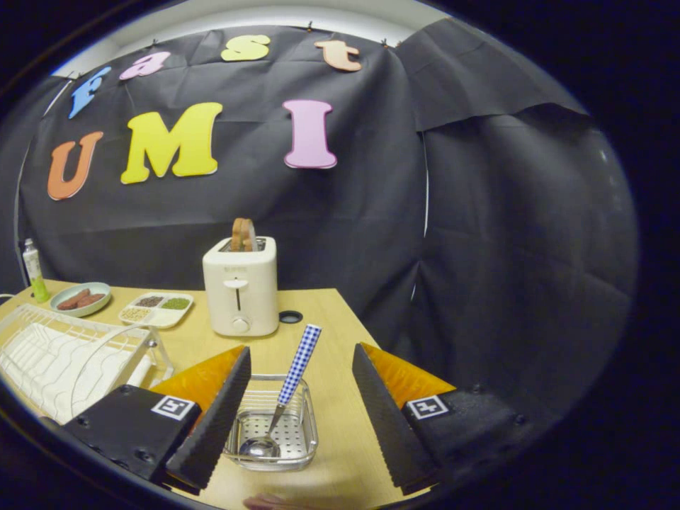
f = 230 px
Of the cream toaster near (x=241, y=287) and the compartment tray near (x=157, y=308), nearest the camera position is the cream toaster.
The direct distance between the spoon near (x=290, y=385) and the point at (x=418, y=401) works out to 113 mm.
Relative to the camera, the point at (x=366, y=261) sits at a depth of 771 mm.
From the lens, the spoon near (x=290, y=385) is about 145 mm away.
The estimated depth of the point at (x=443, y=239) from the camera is 712 mm.
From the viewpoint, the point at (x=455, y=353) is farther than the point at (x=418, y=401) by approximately 539 mm.
